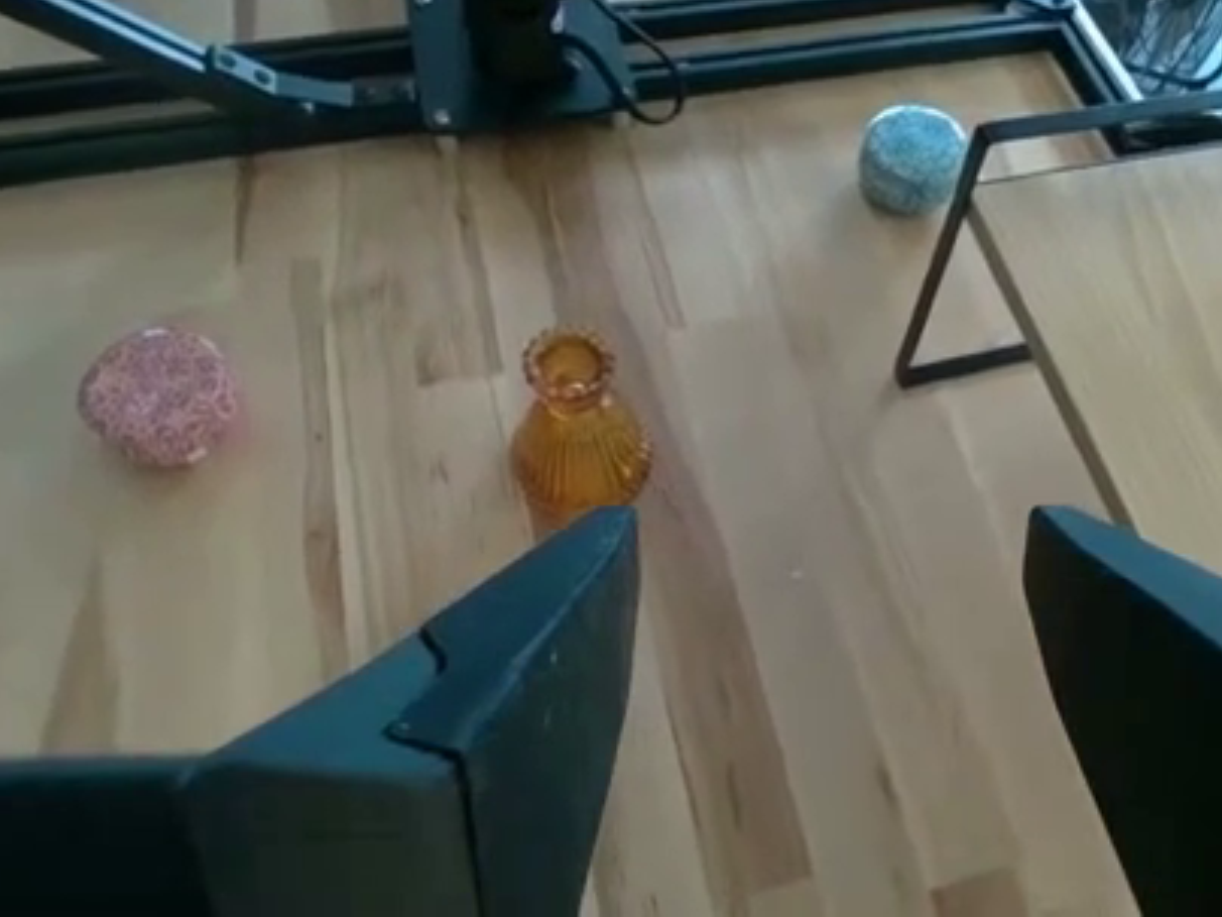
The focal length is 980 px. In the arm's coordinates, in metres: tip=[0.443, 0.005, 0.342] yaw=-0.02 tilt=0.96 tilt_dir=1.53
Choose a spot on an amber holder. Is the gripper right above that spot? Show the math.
Amber holder: at (573, 422)
Going straight down, the gripper lands at: (751, 902)
Offset right in the picture ≈ -0.085 m
Offset up in the picture ≈ 0.185 m
Picture right, in the arm's axes = (cos(yaw), sin(yaw)) = (cos(-0.02), sin(-0.02)) = (1.000, -0.020)
Picture up, in the arm's axes = (-sin(yaw), cos(yaw)) = (0.020, 1.000)
Move = offset right × picture right + offset up × picture up = -0.085 × (1.000, -0.020) + 0.185 × (0.020, 1.000) = (-0.081, 0.187) m
Goal = tip + move = (0.443, 0.005) + (-0.081, 0.187) = (0.362, 0.192) m
Length of the move = √((-0.081)² + 0.187²) = 0.204 m
Lined up (within 0.02 m)? 0.204 ≥ 0.02, so no
